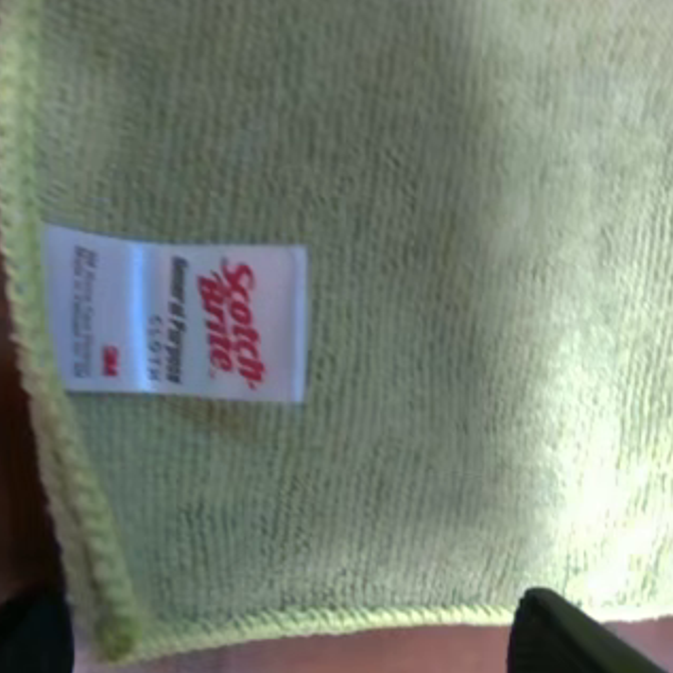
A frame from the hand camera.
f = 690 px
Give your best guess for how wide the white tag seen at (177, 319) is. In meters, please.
0.02 meters.
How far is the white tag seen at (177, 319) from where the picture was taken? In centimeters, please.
10 centimeters.
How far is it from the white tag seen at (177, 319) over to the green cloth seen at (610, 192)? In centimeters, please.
8 centimeters.
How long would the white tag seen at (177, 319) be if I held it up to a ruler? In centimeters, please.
3 centimeters.
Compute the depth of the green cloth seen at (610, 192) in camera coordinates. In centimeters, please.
12 centimeters.
